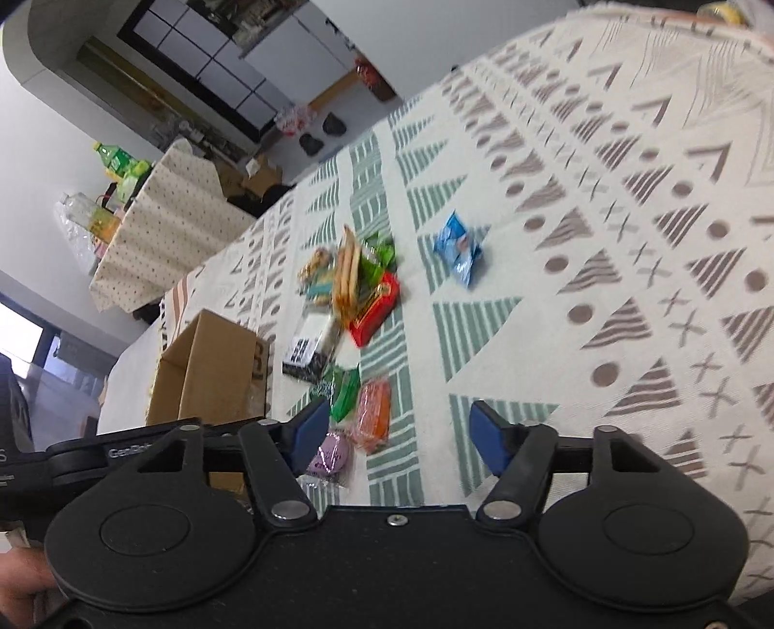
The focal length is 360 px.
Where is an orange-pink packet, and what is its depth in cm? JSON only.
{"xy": [373, 412], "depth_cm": 27.4}
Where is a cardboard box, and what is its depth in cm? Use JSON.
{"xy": [213, 368], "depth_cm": 33.7}
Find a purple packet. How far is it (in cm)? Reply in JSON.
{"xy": [331, 452], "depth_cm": 27.1}
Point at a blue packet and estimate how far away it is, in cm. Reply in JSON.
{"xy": [457, 247], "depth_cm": 28.5}
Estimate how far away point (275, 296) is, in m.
0.48
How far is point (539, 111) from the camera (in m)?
0.32
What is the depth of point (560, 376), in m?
0.21
